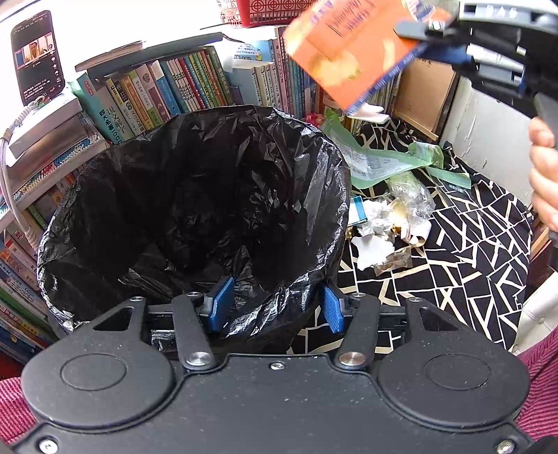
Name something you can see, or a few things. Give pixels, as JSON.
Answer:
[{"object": "phone", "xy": [37, 58]}]

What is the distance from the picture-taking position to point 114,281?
0.24m

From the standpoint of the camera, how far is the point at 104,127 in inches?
10.24

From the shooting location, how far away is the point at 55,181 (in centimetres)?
22.0

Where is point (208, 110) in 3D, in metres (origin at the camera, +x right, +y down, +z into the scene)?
(-0.081, -0.130, 0.281)

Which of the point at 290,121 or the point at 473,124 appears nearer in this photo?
the point at 290,121

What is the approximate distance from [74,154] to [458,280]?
1.996 feet

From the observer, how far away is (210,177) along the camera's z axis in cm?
32.3

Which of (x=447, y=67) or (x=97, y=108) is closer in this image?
(x=97, y=108)

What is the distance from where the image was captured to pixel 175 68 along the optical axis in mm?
316

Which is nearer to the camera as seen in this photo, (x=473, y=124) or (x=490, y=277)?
(x=490, y=277)

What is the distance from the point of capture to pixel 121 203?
262mm

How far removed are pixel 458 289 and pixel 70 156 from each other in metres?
0.61

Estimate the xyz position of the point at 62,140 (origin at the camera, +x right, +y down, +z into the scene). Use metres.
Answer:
(-0.262, -0.098, 0.226)

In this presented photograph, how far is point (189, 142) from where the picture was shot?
0.29 m

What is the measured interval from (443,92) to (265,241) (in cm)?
58.2

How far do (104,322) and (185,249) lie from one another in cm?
27.5

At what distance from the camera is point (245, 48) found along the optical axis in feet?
1.19
